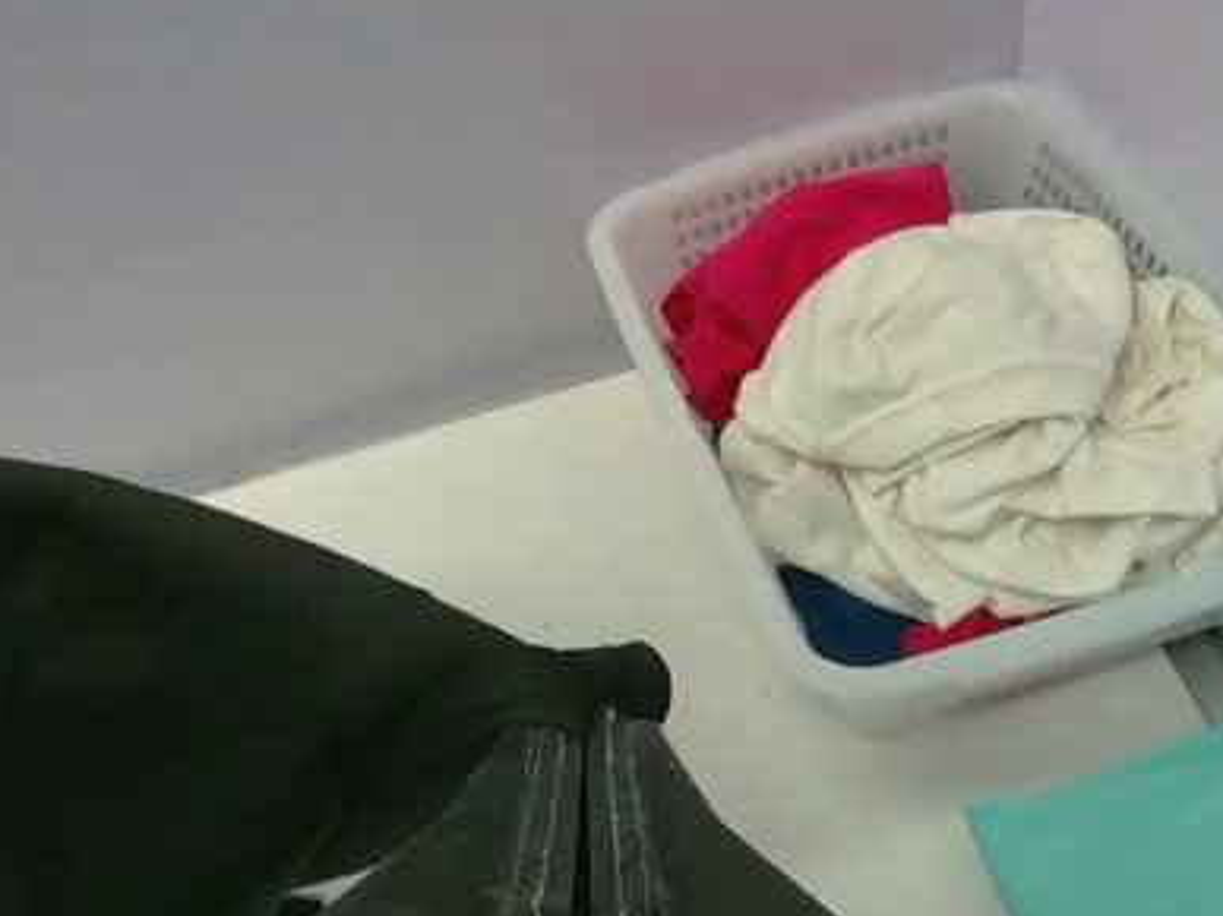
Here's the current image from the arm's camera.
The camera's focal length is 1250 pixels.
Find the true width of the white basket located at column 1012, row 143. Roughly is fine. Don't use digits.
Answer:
ten inches
